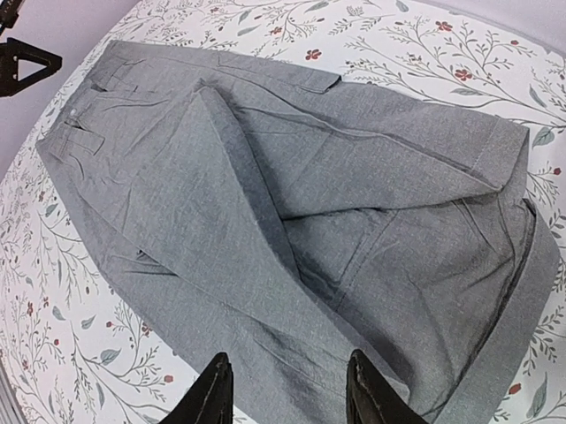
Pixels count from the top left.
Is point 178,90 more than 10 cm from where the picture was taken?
yes
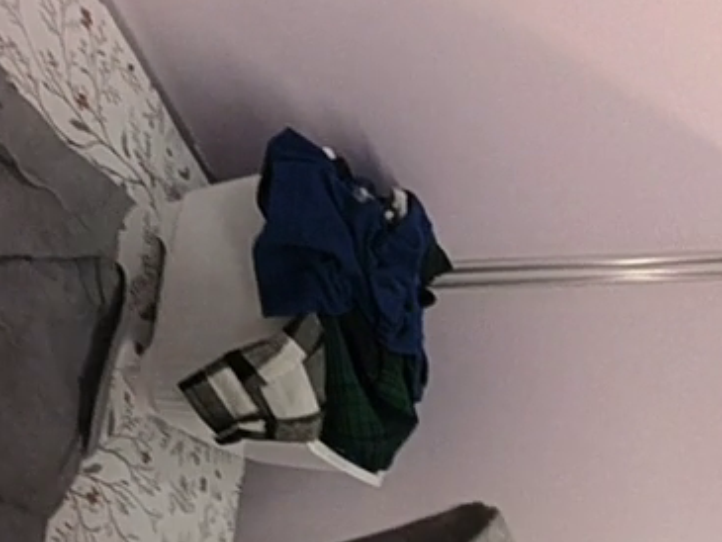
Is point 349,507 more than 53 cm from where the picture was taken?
yes
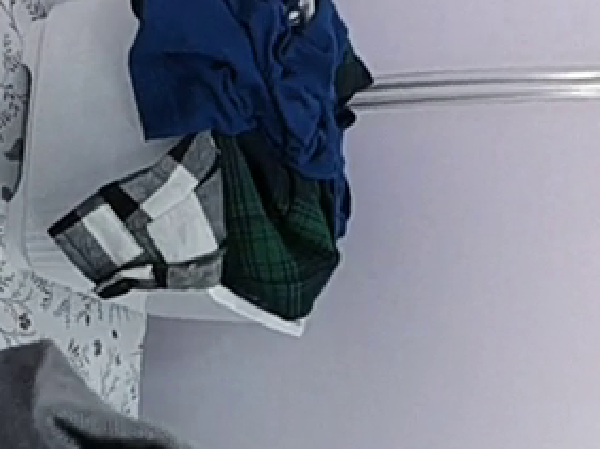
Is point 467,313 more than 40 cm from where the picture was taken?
yes
